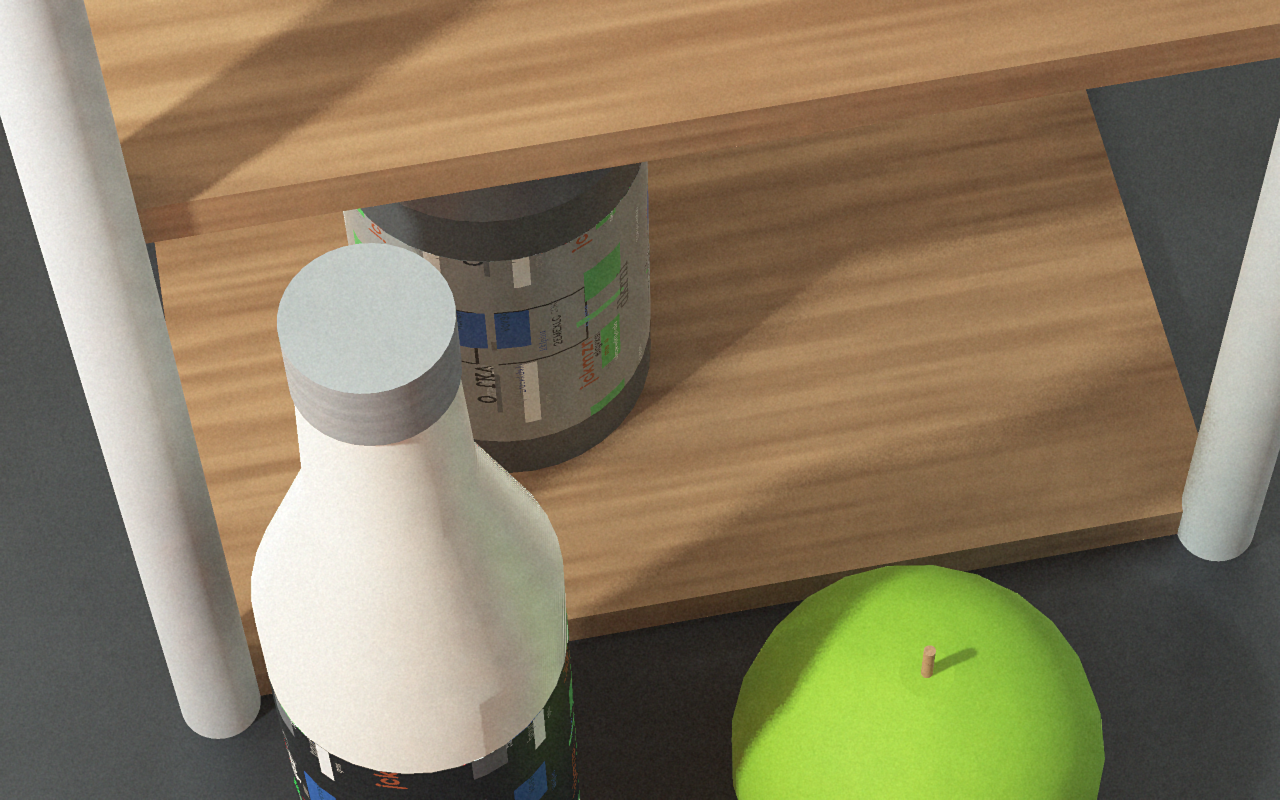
I want to know how far the bottle @ (406, 560) is from the camera. Answer in mm. A rough figure will do.
approx. 588 millimeters
I want to know how far the surface at (891, 200) is from the camera. Answer in mm. A rough figure will do.
approx. 827 millimeters
I want to know how far the surface at (909, 476) is from the camera. Answer in mm. A rough figure will do.
approx. 785 millimeters
